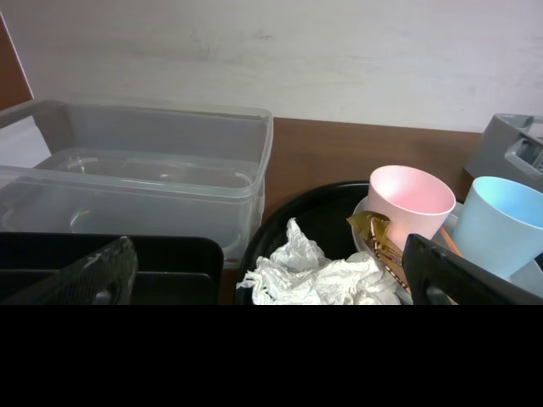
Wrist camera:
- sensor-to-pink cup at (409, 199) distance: 31.7 cm.
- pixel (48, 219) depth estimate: 26.6 cm.
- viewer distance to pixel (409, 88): 58.6 cm.
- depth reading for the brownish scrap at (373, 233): 25.4 cm.
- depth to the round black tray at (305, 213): 35.0 cm.
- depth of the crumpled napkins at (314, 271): 23.9 cm.
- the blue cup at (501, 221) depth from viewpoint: 25.0 cm.
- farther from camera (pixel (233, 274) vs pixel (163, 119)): Pixel (163, 119).
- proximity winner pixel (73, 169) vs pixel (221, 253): Pixel (221, 253).
